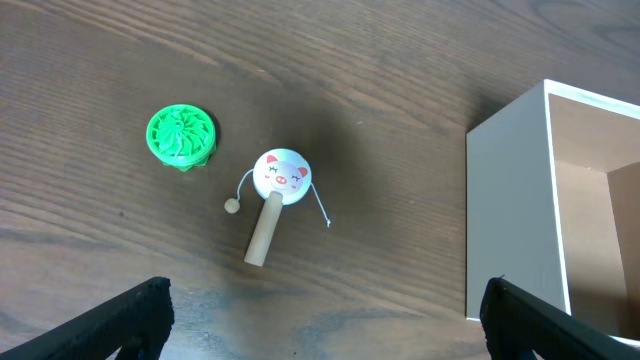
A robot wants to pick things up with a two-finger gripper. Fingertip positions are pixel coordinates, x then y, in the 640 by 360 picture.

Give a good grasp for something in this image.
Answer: [[237, 170], [324, 185]]

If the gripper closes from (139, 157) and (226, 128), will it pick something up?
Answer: Yes

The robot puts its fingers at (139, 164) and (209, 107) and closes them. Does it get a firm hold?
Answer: Yes

